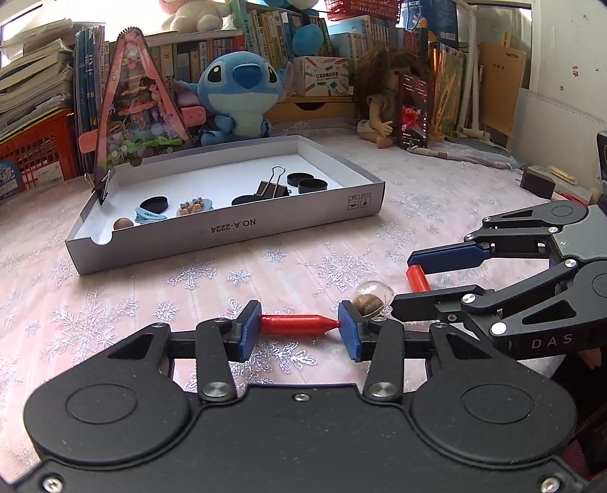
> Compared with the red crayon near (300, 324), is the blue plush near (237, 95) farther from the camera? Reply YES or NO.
YES
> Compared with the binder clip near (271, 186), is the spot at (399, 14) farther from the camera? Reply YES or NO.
YES
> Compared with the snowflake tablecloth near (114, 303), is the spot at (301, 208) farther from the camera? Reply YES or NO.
YES
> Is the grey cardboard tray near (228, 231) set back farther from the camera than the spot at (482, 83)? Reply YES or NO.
NO
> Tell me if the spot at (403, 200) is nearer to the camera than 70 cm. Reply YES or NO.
YES
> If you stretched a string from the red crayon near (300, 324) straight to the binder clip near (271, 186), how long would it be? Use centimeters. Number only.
18.8
